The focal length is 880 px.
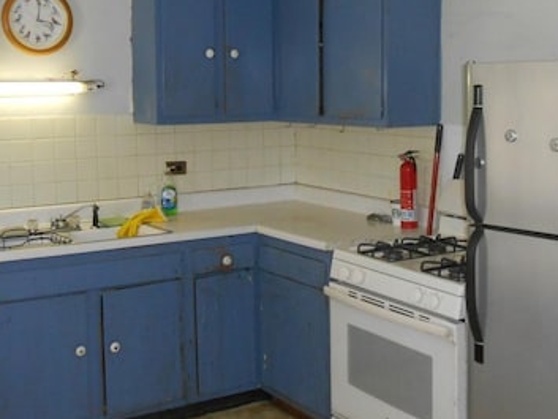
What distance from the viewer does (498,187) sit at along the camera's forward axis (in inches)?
112

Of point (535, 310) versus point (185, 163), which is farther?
point (185, 163)

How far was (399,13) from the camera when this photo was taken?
12.8ft

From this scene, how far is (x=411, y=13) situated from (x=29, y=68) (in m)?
1.88

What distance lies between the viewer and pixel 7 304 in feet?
12.5

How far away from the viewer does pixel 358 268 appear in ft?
11.7

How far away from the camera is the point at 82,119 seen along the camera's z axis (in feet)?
14.7

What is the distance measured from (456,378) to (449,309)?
24 centimetres

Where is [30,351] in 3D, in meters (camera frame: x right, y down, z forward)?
(-1.08, 0.62, 3.89)

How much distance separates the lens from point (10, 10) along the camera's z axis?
4199 millimetres

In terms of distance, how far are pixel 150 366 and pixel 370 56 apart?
5.82ft

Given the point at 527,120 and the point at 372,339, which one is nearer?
the point at 527,120

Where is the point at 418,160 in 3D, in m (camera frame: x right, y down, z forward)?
(0.68, -0.24, 4.24)

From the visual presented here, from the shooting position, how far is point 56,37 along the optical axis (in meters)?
4.35

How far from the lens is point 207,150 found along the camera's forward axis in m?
4.88

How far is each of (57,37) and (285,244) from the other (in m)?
1.54

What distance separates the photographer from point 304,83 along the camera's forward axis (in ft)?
14.7

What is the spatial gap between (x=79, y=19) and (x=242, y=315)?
67.2 inches

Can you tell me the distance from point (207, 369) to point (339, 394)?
33.8 inches

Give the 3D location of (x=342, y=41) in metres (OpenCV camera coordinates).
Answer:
(0.30, -0.81, 4.17)

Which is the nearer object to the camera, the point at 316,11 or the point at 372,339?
the point at 372,339

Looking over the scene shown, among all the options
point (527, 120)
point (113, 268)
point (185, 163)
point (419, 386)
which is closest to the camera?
point (527, 120)

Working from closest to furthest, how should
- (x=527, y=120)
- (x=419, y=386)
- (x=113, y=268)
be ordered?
(x=527, y=120) < (x=419, y=386) < (x=113, y=268)
